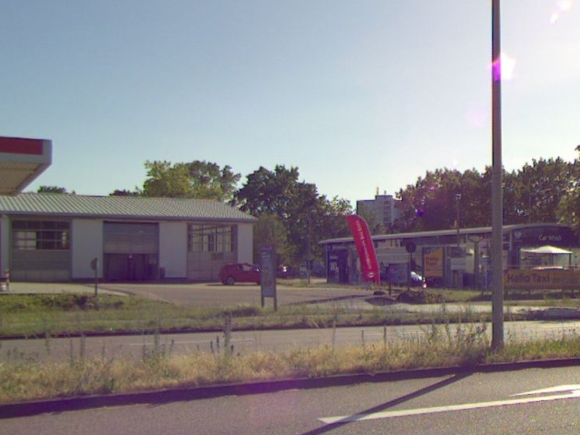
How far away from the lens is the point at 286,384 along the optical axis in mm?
8898

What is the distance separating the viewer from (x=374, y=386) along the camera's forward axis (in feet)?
28.5

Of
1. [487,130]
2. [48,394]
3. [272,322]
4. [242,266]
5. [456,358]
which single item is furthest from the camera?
[242,266]

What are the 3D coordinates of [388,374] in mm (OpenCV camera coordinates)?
(1244, 1873, 9521)

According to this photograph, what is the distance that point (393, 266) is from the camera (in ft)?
121

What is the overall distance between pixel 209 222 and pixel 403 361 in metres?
51.0

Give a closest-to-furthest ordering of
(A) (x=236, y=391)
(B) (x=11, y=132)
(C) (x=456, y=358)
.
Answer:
(A) (x=236, y=391)
(C) (x=456, y=358)
(B) (x=11, y=132)

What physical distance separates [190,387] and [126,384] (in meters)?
0.66

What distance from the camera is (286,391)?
8.57 m

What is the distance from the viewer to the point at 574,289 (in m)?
39.2

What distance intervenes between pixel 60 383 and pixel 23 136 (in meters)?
26.4

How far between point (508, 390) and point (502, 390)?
6cm

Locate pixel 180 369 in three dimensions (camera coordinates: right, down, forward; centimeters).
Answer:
(-121, 166, 892)

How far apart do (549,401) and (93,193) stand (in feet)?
195

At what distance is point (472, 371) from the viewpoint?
32.1ft

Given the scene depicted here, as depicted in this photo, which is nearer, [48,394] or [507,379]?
[48,394]

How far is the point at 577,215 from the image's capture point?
1501 inches

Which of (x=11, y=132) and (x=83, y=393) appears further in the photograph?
(x=11, y=132)

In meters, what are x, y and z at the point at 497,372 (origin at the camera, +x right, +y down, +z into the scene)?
(2.66, 1.90, 9.66)

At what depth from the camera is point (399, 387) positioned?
342 inches

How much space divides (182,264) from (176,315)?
3714cm

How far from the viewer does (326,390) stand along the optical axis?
859 cm

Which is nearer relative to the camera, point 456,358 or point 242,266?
point 456,358
